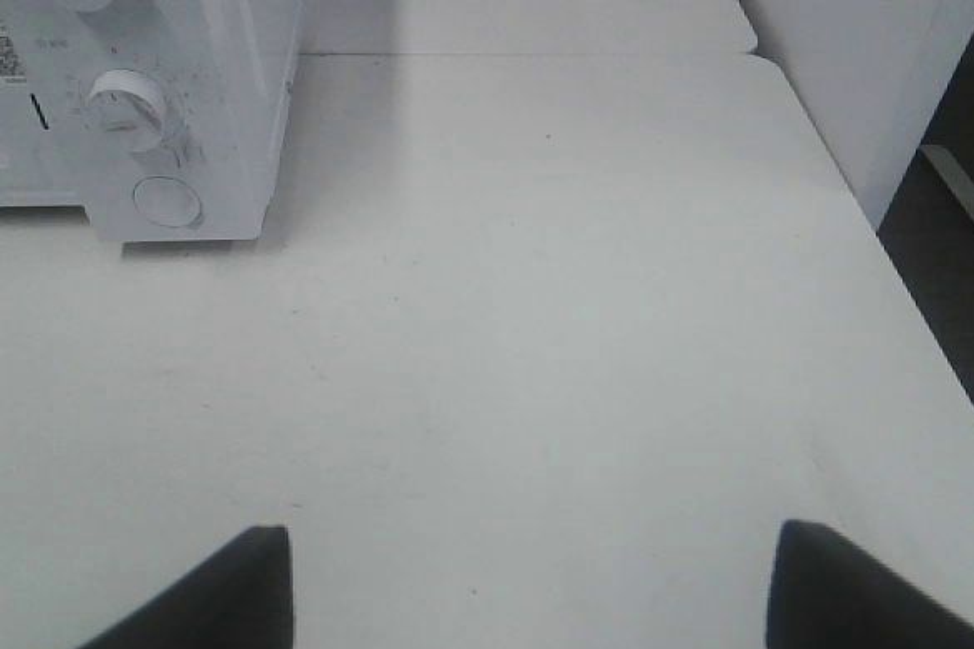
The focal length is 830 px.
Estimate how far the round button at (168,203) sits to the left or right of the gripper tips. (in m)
0.198 left
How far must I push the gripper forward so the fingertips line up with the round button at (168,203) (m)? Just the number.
0.380
